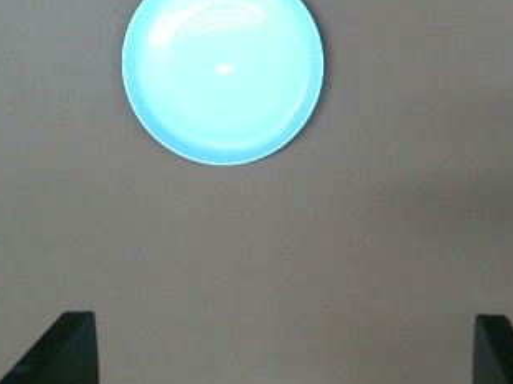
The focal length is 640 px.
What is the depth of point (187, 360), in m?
0.631
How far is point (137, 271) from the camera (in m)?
0.625
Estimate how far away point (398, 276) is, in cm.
61.6
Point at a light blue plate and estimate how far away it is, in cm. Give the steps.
Pixel: (223, 51)
Edge pixels: (122, 63), (322, 63)
Size in pixels = 322 - 122 = 200 px
True size ≈ 18.6 cm
Distance = focal length · true size / size in pixels = 640 · 18.6 / 200 = 59.5 cm
